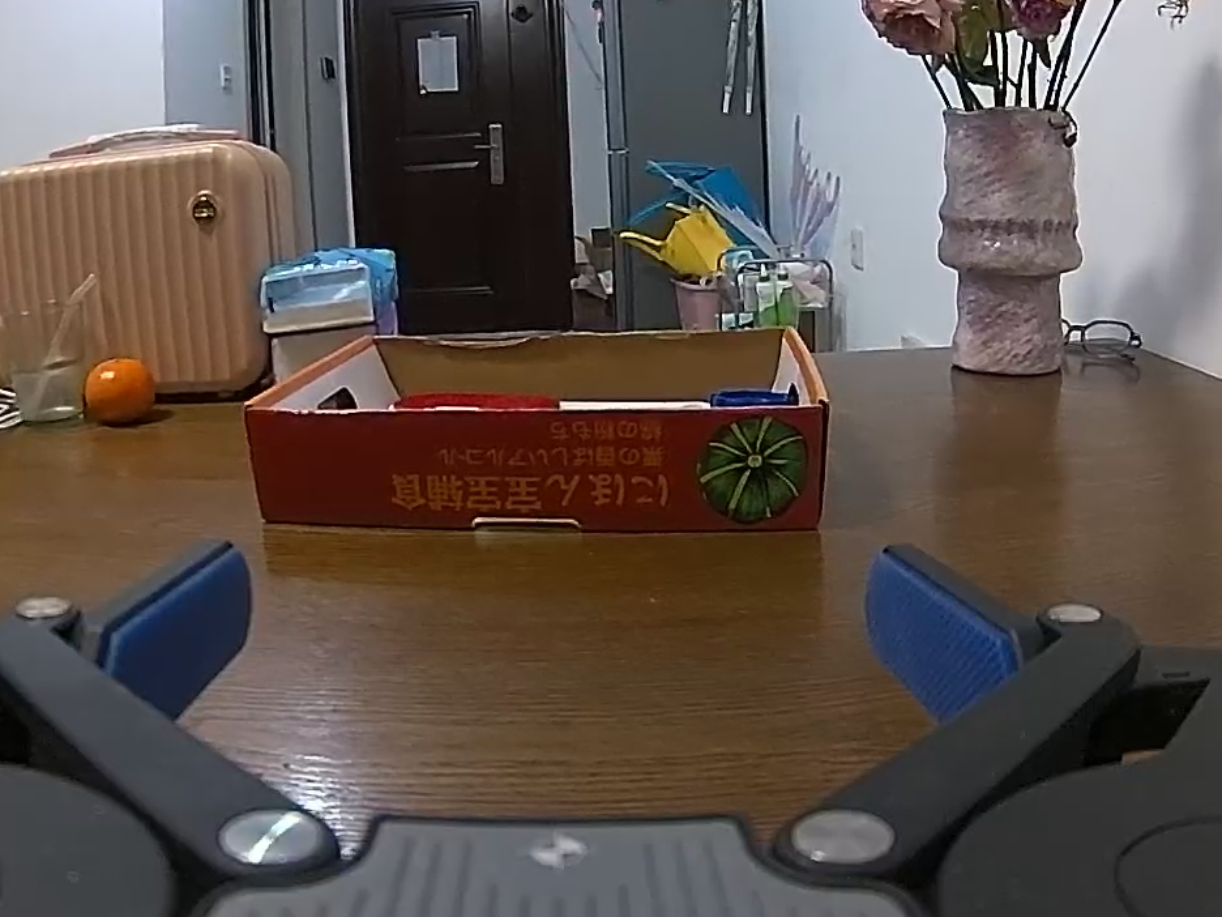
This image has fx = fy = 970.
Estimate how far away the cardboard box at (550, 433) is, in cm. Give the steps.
True size: about 32.0 cm
Endpoints: (249, 438), (826, 429)
Size in pixels = sqrt((826 - 249)^2 + (438 - 429)^2) = 577 px
Depth = focal length * true size / size in pixels = 970 * 32.0 / 577 = 53.8 cm
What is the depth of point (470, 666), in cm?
38.3
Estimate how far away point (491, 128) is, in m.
5.08
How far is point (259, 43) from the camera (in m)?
4.00
